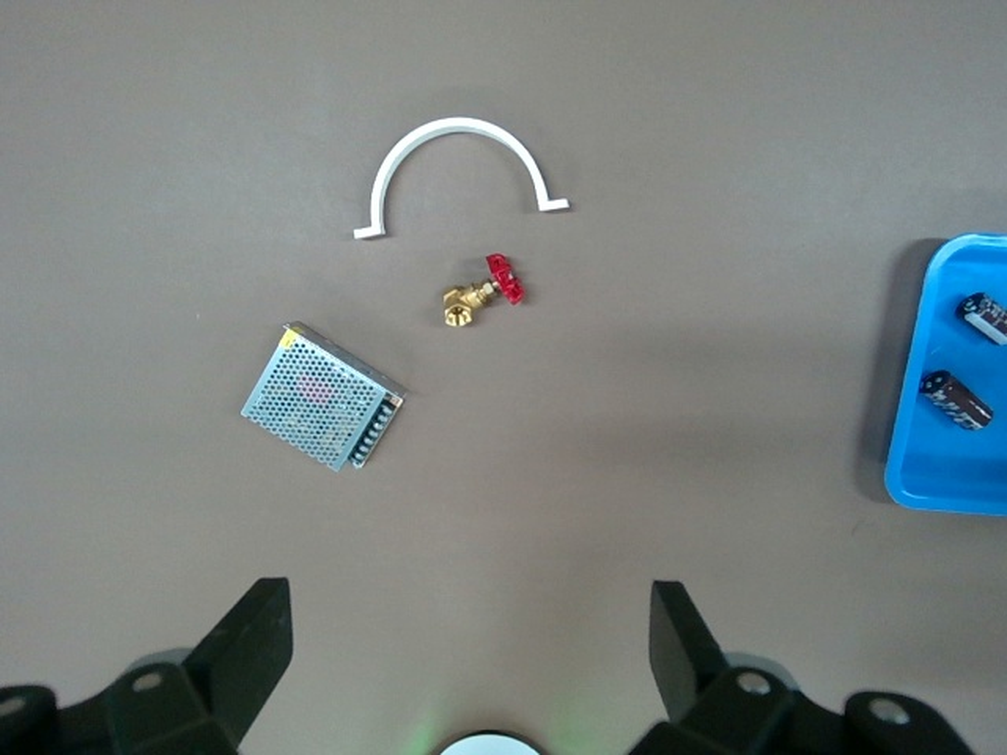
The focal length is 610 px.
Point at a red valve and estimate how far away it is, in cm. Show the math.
Position in the image: (509, 282)
Edges: (492, 255), (519, 301)
Size in the image = sqrt((519 - 492)^2 + (301 - 255)^2) = 53 px
Physical size ≈ 4.8 cm
Depth = focal length * physical size / size in the image = 610 * 4.8 / 53 = 55.2 cm
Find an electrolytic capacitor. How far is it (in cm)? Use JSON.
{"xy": [949, 394], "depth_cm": 57.2}
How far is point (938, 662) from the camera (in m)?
0.661
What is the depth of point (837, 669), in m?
0.666
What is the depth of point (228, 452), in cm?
63.3
